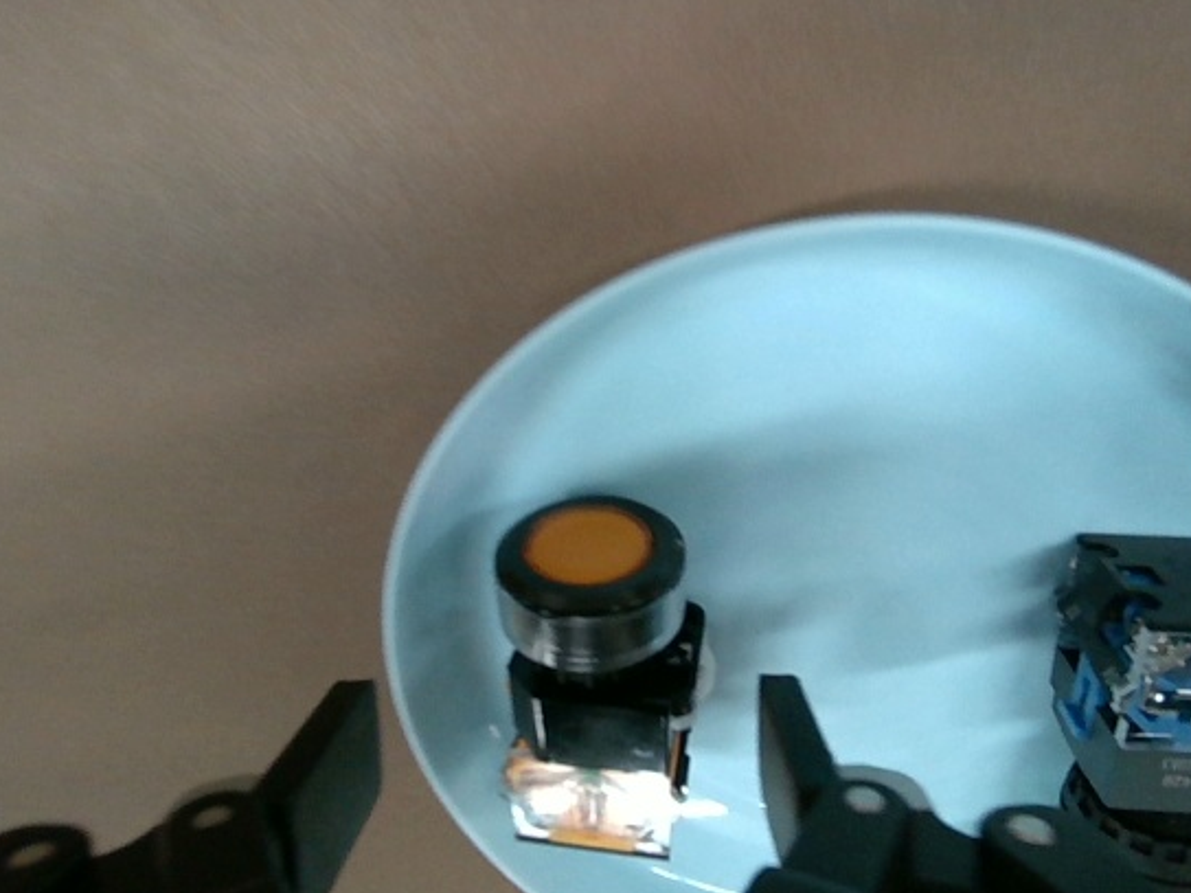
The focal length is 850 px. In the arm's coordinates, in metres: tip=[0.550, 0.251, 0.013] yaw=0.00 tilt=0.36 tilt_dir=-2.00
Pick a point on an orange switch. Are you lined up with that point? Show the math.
Orange switch: pixel (591, 663)
Where the gripper would land: (572, 712)
Gap right in the picture: about 0.007 m
Gap up in the picture: about 0.023 m
Picture right, in the arm's axes = (cos(yaw), sin(yaw)) = (cos(0.00), sin(0.00)) = (1.000, 0.000)
Picture up, in the arm's axes = (-sin(yaw), cos(yaw)) = (0.000, 1.000)
Move = gap right * picture right + gap up * picture up = 0.007 * (1.000, 0.000) + 0.023 * (0.000, 1.000) = (0.007, 0.023) m
Goal = tip + move = (0.550, 0.251) + (0.007, 0.023) = (0.557, 0.274) m
Distance to move = sqrt(0.007^2 + 0.023^2) = 0.024 m
Lined up (within 0.02 m)? 0.024 >= 0.02, so no
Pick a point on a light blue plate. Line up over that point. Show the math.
Light blue plate: pixel (904, 424)
Where the gripper would land: (572, 712)
Gap right in the picture: about 0.059 m
Gap up in the picture: about 0.055 m
Picture right, in the arm's axes = (cos(yaw), sin(yaw)) = (cos(0.00), sin(0.00)) = (1.000, 0.000)
Picture up, in the arm's axes = (-sin(yaw), cos(yaw)) = (0.000, 1.000)
Move = gap right * picture right + gap up * picture up = 0.059 * (1.000, 0.000) + 0.055 * (0.000, 1.000) = (0.059, 0.055) m
Goal = tip + move = (0.550, 0.251) + (0.059, 0.055) = (0.609, 0.306) m
Distance to move = sqrt(0.059^2 + 0.055^2) = 0.081 m
Lined up before moving (within 0.02 m)? 0.081 >= 0.02, so no
